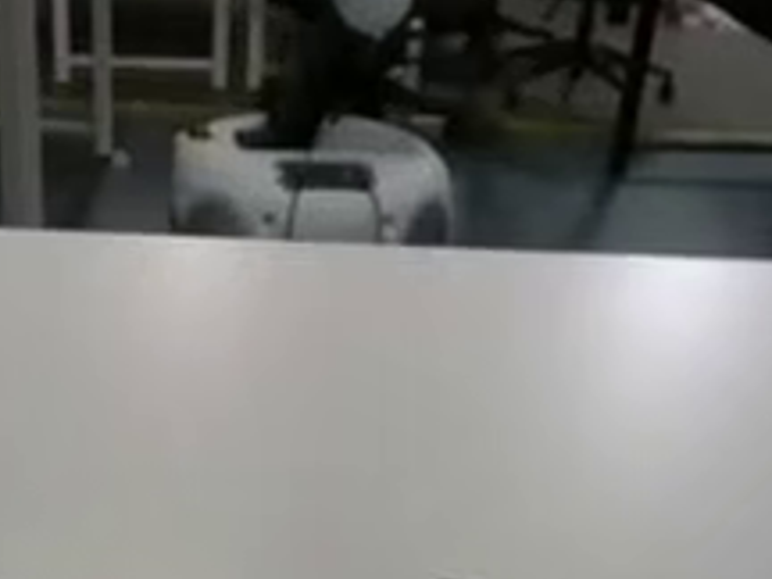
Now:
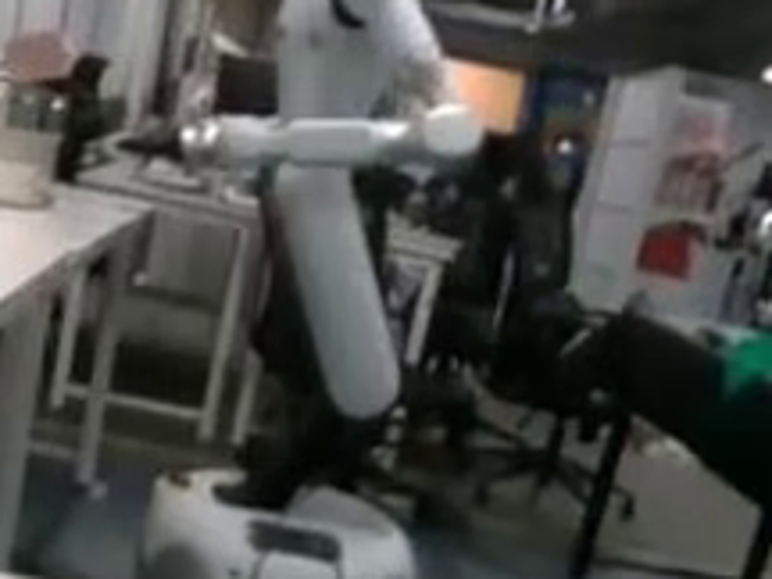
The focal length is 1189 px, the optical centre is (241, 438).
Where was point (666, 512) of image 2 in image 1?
[707, 87]
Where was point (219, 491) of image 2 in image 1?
[241, 137]
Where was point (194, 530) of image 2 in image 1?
[223, 181]
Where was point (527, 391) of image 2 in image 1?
out of view
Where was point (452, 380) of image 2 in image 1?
out of view
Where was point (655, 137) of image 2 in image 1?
out of view
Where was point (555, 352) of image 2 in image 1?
out of view
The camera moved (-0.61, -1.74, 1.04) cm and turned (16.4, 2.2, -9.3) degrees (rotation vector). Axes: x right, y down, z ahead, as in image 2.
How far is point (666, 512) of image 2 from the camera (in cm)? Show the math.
Match in image 1: (707, 87)
Lens distortion: small
Corrected for the turn = (707, 87) rotated by (-16.4, -2.2, 9.3) degrees = (662, 510)
Disparity in x = 662 − 666 = -4 px, too small to triangulate
Depth by eye ≈ 392.7 cm
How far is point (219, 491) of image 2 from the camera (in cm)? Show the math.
Match in image 1: (241, 137)
Lens distortion: small
Corrected for the turn = (241, 137) rotated by (-16.4, -2.2, 9.3) degrees = (216, 482)
Disparity in y = 482 − 491 = -9 px, too small to triangulate
Depth by eye ≈ 254.3 cm
